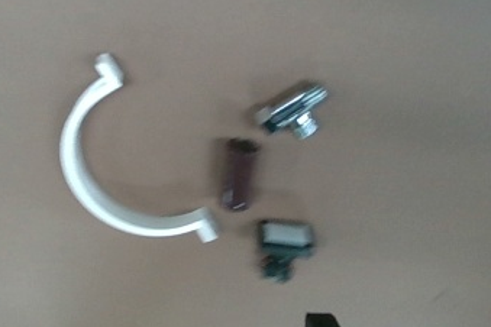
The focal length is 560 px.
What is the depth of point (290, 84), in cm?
48.6
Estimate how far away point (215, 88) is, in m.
0.49
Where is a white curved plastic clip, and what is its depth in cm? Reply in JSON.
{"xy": [97, 201], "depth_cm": 52.7}
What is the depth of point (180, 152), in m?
0.52
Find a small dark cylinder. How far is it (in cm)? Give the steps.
Pixel: (242, 151)
Edge pixels: (236, 210), (243, 138)
Size in the image = √((243 − 236)² + (210 − 138)²) = 72 px
Physical size ≈ 6.7 cm
Depth = focal length × physical size ÷ size in the image = 560 × 6.7 ÷ 72 = 52.1 cm
